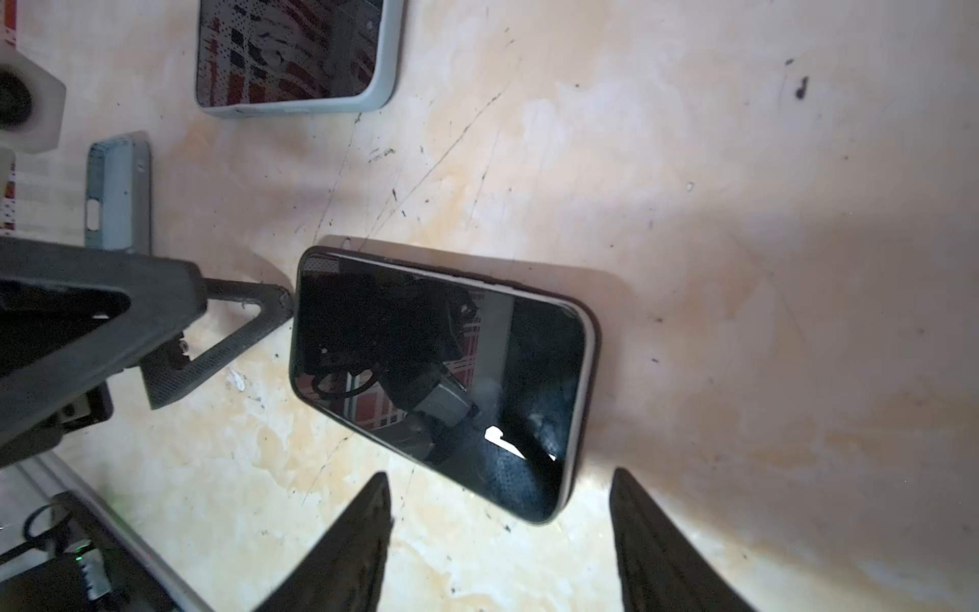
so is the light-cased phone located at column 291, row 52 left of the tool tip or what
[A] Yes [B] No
[A]
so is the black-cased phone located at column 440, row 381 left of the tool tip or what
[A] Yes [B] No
[A]
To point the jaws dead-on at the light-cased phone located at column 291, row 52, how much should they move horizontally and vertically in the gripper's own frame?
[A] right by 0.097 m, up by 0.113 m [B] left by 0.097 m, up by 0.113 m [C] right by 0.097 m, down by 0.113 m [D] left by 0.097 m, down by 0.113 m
[B]
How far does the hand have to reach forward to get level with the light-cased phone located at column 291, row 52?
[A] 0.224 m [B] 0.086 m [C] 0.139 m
[C]
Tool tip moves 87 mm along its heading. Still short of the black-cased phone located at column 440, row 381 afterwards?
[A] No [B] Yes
[A]
